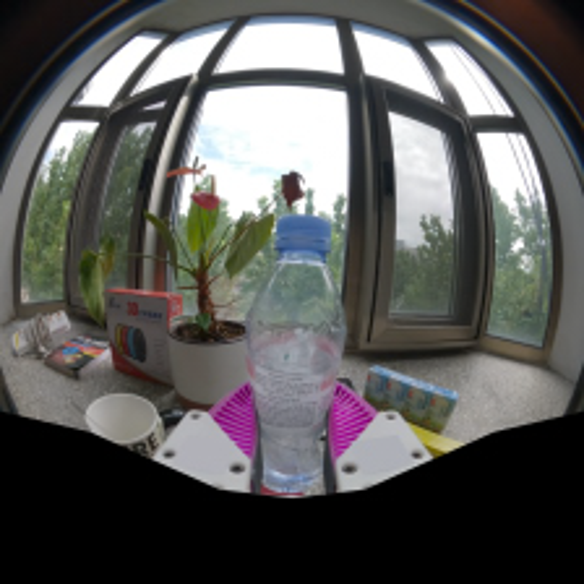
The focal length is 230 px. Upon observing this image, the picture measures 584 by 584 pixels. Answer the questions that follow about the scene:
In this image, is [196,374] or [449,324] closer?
[196,374]

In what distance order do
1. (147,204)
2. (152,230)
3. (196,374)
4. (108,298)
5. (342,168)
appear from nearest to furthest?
(196,374)
(108,298)
(147,204)
(152,230)
(342,168)

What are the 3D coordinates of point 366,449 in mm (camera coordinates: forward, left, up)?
(71, -29, -63)

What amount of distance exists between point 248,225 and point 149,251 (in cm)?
47.8

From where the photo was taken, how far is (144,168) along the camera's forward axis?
23.18 inches

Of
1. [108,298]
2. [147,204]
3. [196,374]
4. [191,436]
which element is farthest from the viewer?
[147,204]

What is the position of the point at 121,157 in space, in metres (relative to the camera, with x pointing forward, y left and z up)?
(0.656, 0.779, 0.607)

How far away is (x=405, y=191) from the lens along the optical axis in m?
0.71

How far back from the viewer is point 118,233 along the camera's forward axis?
705 millimetres

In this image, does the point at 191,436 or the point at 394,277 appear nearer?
the point at 191,436

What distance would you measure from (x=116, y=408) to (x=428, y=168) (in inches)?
44.25

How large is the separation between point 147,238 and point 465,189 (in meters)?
1.27

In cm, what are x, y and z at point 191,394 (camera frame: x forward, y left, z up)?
(35.3, 18.3, -18.8)

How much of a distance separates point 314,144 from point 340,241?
1.223ft

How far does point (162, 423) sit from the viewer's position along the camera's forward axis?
18.5 centimetres

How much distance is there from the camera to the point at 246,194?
0.72 metres

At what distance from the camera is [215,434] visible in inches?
3.13

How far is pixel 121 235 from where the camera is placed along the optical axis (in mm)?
707

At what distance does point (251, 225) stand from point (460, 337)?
33.17 inches

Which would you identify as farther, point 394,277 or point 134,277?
point 394,277

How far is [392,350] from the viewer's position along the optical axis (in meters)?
0.77

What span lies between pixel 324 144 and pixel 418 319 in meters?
0.73

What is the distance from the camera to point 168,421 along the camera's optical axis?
193 millimetres
